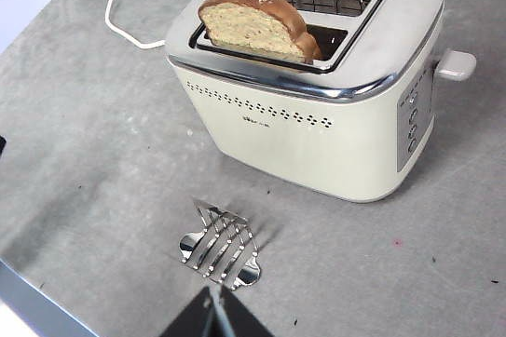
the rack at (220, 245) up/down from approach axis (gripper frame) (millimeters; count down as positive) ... 143
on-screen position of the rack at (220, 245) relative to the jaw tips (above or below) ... above
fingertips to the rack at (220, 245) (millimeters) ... 379
